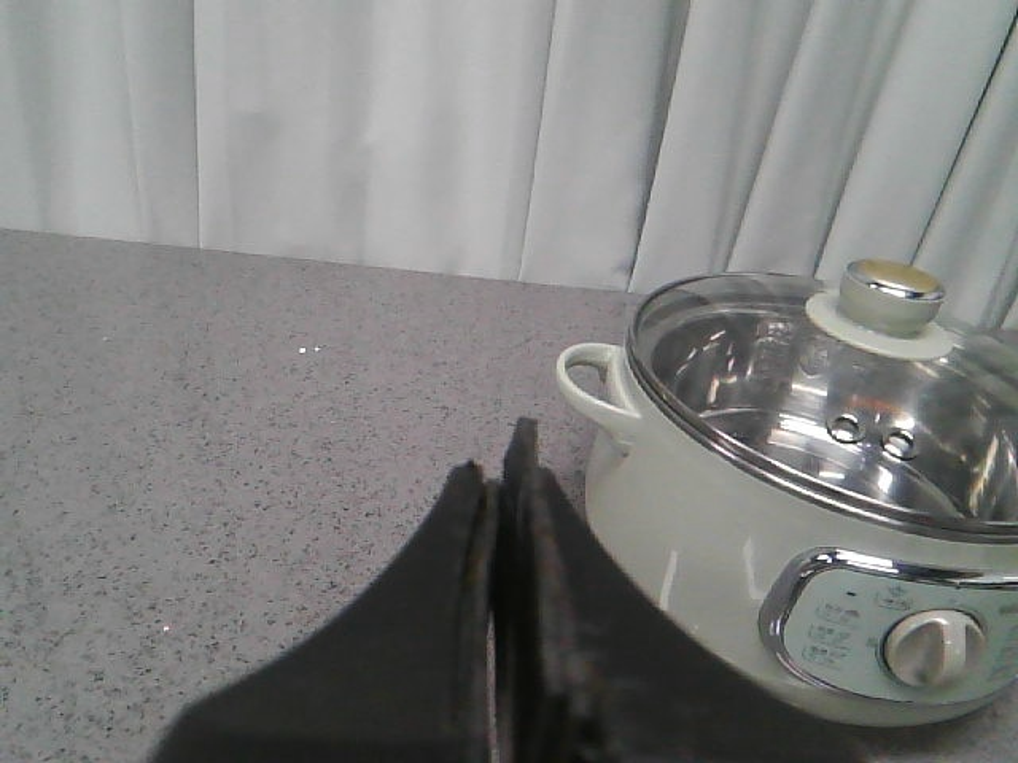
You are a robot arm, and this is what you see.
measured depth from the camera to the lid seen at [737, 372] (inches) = 19
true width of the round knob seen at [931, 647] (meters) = 0.04
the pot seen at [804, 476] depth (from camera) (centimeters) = 32
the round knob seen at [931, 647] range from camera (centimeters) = 32
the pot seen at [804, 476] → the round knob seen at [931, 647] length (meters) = 0.09
